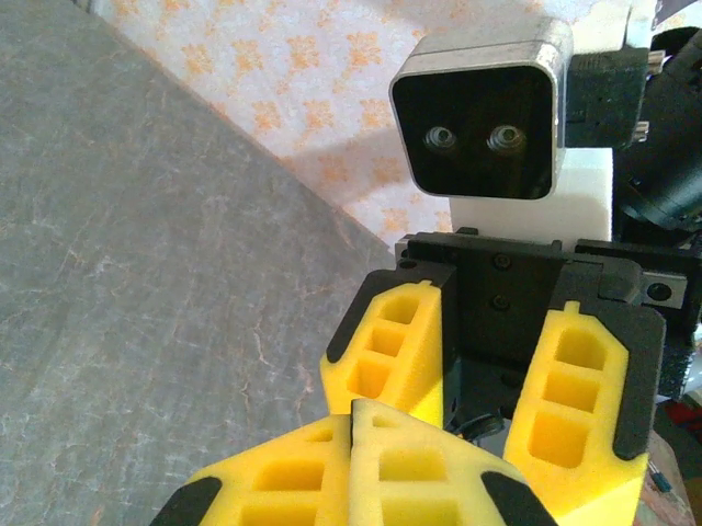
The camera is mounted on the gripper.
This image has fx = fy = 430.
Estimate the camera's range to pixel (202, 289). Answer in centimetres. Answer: 49
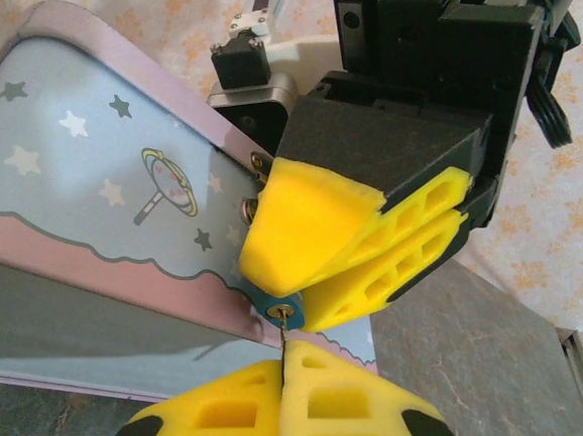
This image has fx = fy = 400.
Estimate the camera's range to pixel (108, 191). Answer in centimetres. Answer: 9
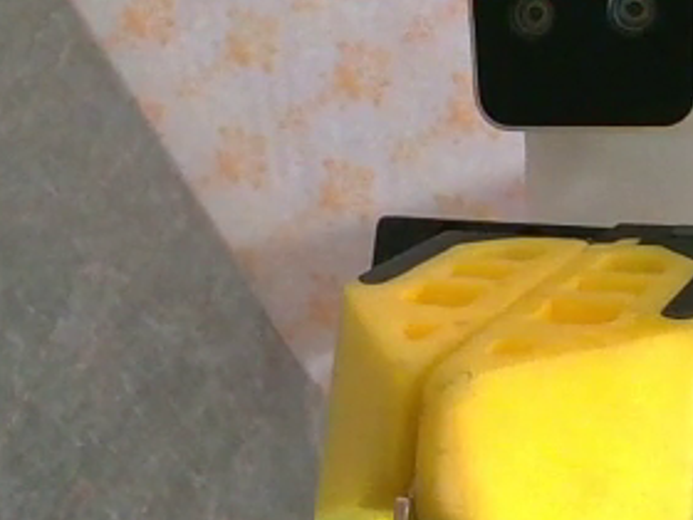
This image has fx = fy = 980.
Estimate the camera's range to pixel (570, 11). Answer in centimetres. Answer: 17
